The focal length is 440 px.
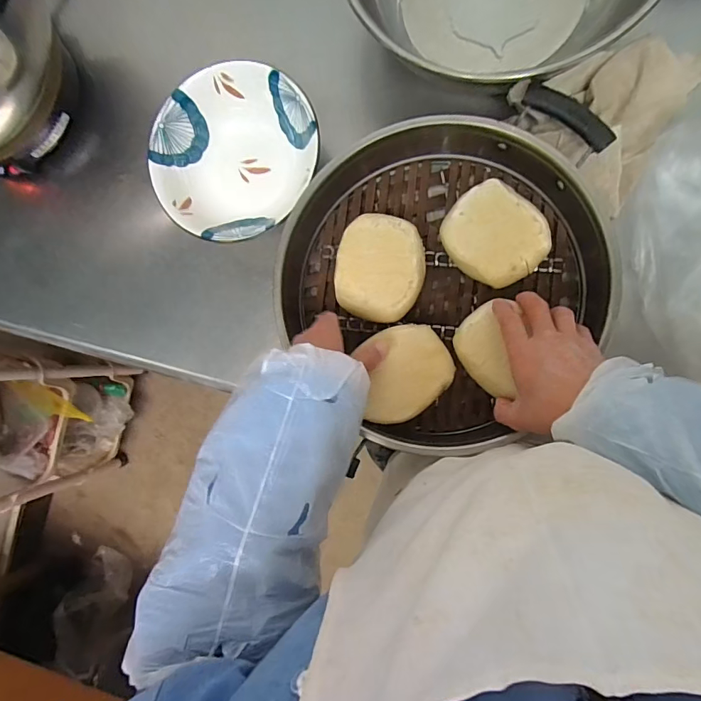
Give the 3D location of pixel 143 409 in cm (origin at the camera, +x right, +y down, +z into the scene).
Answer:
(-67.9, 19.2, 145.3)

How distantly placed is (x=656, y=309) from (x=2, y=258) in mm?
845

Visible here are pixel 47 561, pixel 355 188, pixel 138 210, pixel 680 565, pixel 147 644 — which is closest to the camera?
pixel 680 565

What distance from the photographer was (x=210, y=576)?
0.988ft

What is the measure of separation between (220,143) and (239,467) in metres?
0.423

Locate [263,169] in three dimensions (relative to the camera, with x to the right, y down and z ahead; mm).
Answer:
(-109, -226, 554)

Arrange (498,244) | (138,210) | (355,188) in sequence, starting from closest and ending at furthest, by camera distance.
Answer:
1. (498,244)
2. (355,188)
3. (138,210)

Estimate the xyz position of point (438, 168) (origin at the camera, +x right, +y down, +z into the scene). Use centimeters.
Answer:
(10.3, -21.4, 52.2)

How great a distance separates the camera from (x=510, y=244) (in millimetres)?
442

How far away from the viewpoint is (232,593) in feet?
0.989

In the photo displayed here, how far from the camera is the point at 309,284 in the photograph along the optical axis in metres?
0.545

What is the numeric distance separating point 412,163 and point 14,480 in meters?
1.189

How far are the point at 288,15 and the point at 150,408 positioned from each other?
1222mm

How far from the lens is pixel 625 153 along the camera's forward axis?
482 millimetres

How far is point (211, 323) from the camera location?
0.579 meters

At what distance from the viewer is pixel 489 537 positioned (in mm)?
223

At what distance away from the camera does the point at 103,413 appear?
131.5 centimetres

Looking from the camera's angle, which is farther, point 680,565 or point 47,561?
point 47,561

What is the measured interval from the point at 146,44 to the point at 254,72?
0.239m

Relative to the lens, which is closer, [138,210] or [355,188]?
[355,188]

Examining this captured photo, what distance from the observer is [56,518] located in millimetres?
1462

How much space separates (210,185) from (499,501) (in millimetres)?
492

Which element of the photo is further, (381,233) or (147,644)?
(381,233)
